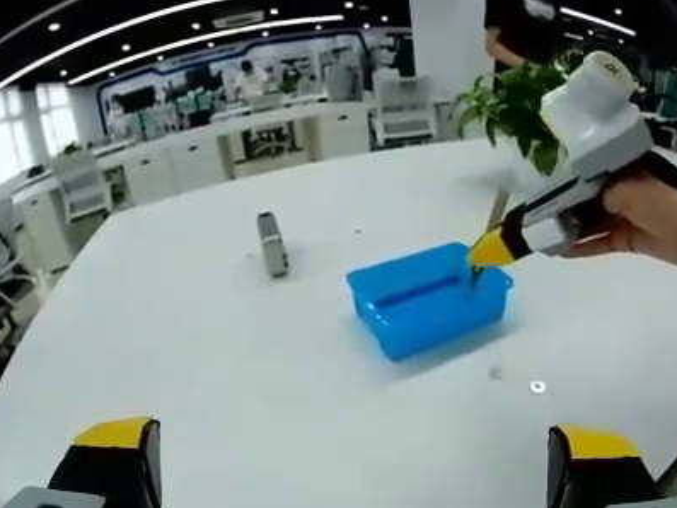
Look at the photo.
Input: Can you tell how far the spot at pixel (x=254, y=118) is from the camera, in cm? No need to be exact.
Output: 290 centimeters
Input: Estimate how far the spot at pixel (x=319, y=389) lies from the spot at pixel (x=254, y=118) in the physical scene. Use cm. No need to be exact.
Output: 295 centimeters
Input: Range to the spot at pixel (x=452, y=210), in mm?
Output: 694 millimeters
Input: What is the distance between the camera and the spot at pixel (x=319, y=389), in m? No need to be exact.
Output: 0.35 meters
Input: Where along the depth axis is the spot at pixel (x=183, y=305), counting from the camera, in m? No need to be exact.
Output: 0.51 meters
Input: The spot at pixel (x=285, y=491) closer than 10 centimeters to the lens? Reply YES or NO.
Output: NO
